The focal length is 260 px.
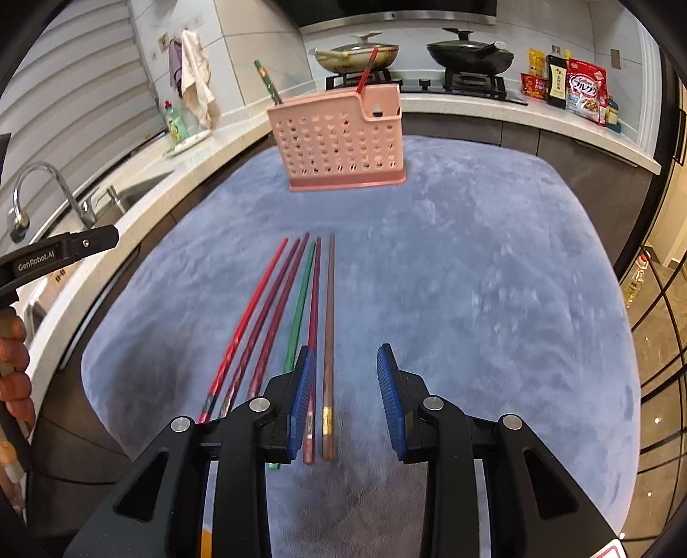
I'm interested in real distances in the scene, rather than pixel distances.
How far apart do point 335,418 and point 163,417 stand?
17.1 centimetres

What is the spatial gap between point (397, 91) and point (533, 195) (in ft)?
0.83

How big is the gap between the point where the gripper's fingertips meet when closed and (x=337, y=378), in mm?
80

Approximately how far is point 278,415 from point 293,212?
1.075 ft

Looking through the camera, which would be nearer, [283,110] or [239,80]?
[283,110]

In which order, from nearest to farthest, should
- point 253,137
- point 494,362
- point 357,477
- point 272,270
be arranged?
point 357,477 < point 494,362 < point 272,270 < point 253,137

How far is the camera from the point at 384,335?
8.62 inches

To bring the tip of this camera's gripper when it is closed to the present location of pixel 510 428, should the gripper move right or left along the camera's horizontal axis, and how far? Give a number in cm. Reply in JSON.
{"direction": "right", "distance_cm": 4.8}

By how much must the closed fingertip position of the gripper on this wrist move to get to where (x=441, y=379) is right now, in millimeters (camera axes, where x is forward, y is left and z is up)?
(56, -72, -33)

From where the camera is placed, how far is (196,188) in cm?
50.7

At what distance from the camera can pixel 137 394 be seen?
0.682ft

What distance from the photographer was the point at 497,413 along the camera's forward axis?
0.517 ft

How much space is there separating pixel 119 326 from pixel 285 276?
270 millimetres

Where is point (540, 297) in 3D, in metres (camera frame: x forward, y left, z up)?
(0.209, -0.191, -0.009)

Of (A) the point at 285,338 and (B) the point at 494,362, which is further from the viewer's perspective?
(A) the point at 285,338

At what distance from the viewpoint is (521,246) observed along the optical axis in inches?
10.02

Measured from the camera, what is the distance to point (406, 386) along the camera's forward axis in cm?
8.7

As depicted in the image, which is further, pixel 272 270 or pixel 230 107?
pixel 230 107

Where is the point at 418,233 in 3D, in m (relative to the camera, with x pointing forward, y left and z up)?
(0.293, -0.084, 0.063)

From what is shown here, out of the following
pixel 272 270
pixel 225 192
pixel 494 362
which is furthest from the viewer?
pixel 225 192

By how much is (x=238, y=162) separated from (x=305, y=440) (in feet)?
2.20

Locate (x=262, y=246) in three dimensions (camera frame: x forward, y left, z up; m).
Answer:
(0.323, 0.104, 0.053)

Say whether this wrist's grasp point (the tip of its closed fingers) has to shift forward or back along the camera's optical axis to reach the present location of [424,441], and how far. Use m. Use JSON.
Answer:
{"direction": "back", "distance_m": 0.065}

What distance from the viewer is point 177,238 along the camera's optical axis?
390 millimetres

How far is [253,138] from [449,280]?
0.67 m

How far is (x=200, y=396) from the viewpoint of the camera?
20.3 centimetres

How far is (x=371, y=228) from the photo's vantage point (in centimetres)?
31.1
